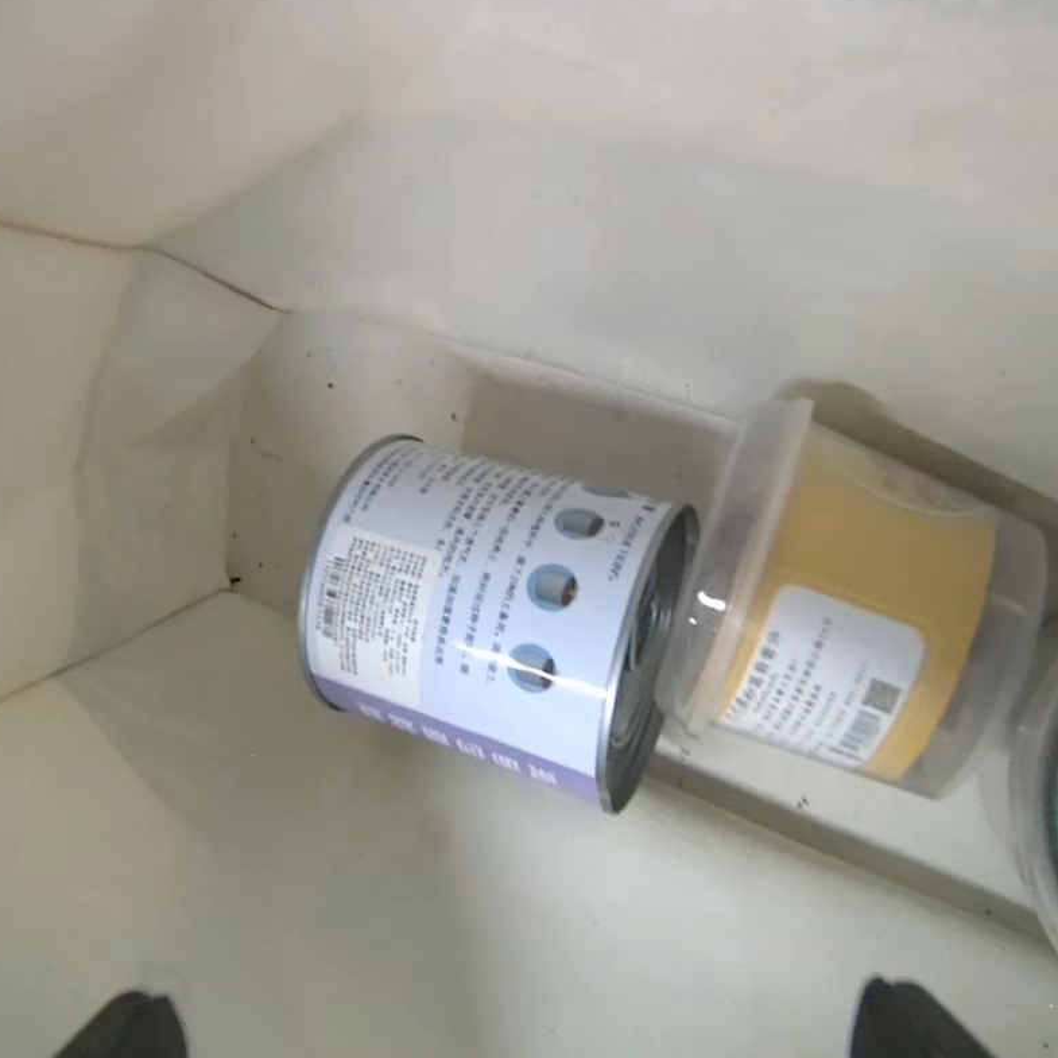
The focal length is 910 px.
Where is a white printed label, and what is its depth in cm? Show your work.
Pixel: (833, 667)
Opposite edges: (798, 753), (854, 605)
Span in the image = √((854 - 798)² + (753 - 605)²) = 158 px
Physical span ≈ 3.4 cm
Distance = focal length · physical span / span in the image = 910 · 3.4 / 158 = 19.6 cm
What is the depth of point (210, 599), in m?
0.288
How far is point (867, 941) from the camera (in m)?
0.228
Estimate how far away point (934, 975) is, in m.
0.224
